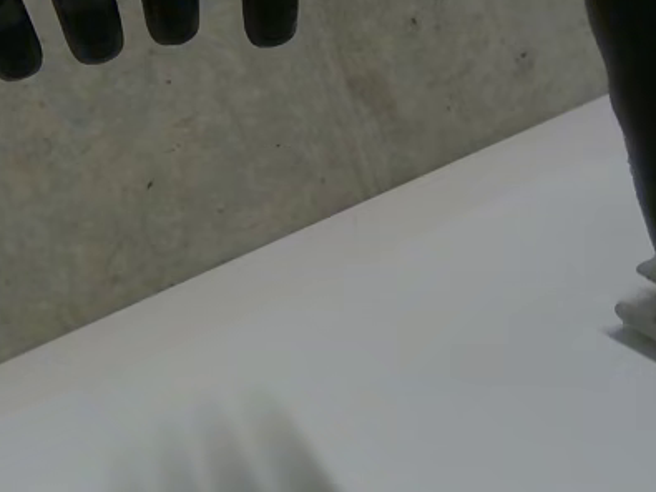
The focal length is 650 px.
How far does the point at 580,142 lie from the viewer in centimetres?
62.6

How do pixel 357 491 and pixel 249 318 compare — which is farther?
pixel 249 318

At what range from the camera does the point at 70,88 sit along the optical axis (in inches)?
22.61

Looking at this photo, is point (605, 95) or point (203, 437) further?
point (605, 95)

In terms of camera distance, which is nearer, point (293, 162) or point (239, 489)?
point (239, 489)

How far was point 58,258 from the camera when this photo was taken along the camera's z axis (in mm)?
598

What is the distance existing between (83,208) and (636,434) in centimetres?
50.4

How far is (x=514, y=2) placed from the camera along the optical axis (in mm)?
706

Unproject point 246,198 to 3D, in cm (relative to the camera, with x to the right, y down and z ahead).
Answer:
(-8.2, -4.7, 64.8)

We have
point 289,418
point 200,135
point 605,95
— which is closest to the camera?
point 289,418

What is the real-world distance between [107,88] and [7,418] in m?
0.302

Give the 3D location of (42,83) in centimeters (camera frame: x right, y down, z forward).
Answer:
(-25.5, -14.4, 56.6)

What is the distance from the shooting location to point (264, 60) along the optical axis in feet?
2.061

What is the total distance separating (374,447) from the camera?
0.278 m

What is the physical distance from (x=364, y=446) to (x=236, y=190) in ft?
1.321

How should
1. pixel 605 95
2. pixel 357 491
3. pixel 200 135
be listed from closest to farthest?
1. pixel 357 491
2. pixel 200 135
3. pixel 605 95

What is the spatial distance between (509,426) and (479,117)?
50.8 centimetres

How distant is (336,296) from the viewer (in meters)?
0.455

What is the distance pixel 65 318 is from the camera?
1.999 feet

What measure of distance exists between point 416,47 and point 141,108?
286mm

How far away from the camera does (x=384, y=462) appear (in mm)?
267

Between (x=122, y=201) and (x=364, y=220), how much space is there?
23.0cm

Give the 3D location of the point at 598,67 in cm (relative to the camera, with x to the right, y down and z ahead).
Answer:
(30.7, -20.3, 75.7)
